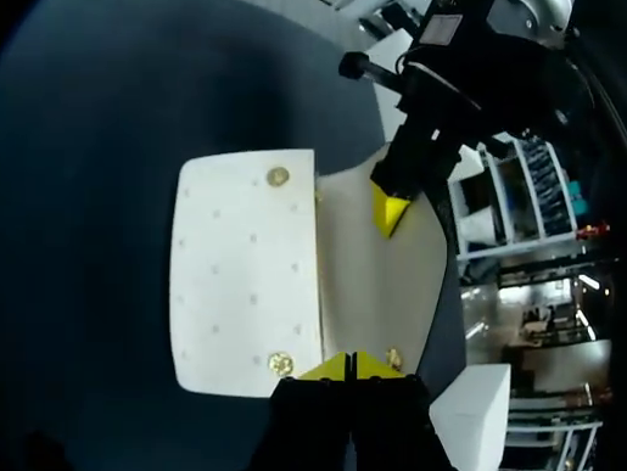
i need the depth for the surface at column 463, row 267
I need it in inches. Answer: 79.1 in.
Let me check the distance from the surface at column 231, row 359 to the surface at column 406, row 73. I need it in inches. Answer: 9.6 in.
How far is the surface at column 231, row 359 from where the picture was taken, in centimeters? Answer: 20.0 cm.
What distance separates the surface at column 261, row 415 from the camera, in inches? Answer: 9.2 in.
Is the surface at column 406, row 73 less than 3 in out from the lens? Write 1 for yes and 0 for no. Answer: 0
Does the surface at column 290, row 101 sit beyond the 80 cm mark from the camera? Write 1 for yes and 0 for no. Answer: 0
